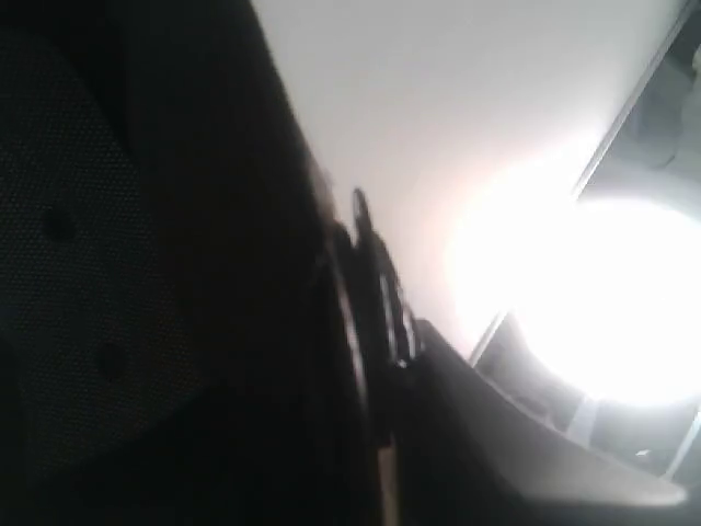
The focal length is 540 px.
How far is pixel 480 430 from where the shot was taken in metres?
0.072

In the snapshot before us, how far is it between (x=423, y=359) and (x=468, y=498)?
0.036 metres

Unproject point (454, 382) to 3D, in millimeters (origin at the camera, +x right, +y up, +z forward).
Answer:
(17, -23, 88)

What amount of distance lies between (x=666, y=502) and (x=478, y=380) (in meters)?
0.037

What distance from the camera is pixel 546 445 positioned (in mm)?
69

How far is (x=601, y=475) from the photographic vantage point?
0.198ft

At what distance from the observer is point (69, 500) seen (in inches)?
2.01

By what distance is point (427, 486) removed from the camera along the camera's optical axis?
0.288 feet

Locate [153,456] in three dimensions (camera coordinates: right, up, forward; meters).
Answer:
(-0.023, -0.025, 0.063)

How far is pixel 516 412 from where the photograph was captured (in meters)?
0.079

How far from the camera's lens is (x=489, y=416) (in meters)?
0.077

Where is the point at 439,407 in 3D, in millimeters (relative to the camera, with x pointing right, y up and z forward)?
(14, -26, 83)

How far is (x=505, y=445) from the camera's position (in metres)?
0.068

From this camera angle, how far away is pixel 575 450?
67 mm
